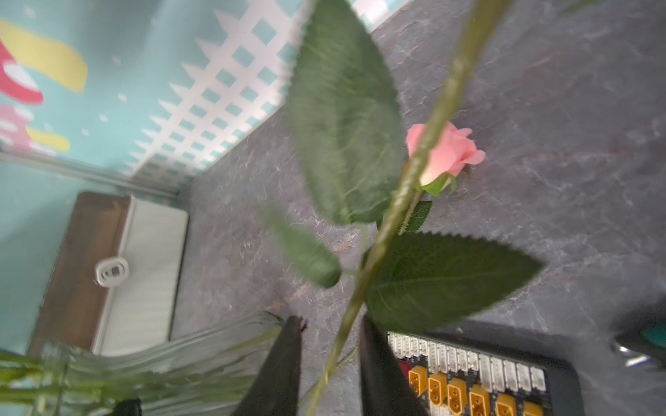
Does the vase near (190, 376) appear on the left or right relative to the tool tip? left
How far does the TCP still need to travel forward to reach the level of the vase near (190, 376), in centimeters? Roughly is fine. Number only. 7
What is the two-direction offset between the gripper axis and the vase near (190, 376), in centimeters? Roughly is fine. left: 14 and down: 16
